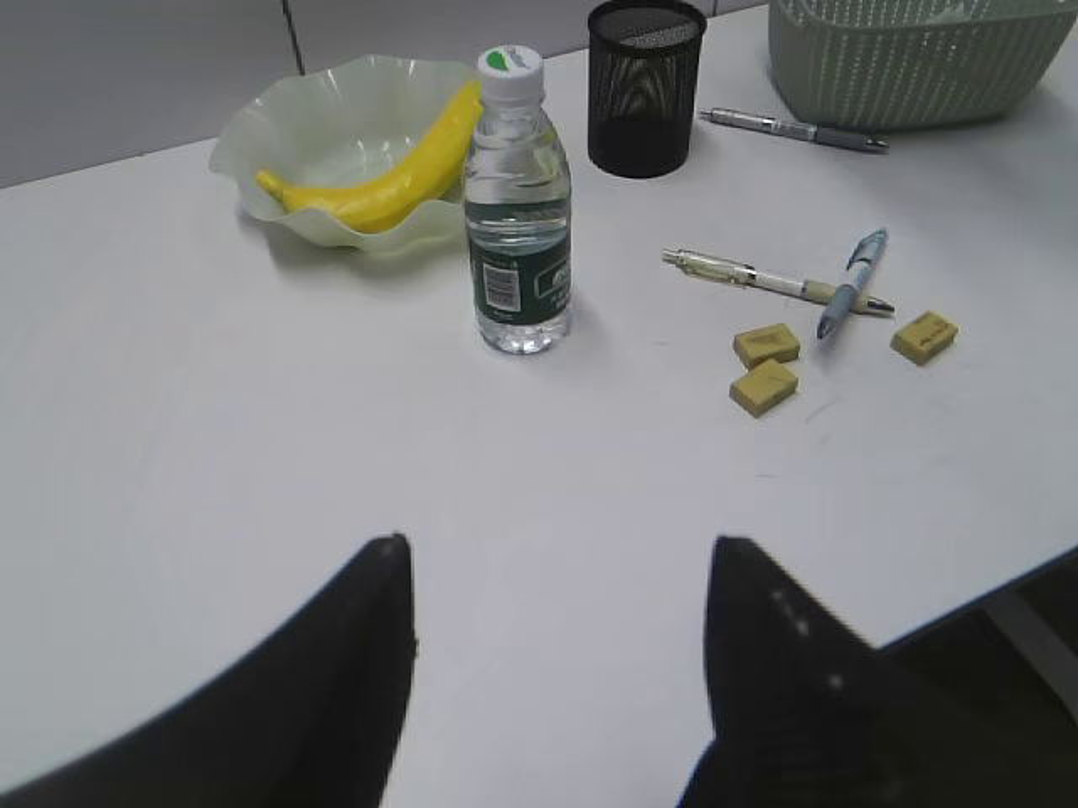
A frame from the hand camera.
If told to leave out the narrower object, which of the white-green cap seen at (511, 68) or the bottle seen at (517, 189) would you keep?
the bottle
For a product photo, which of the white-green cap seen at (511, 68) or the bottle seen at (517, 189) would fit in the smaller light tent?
the white-green cap
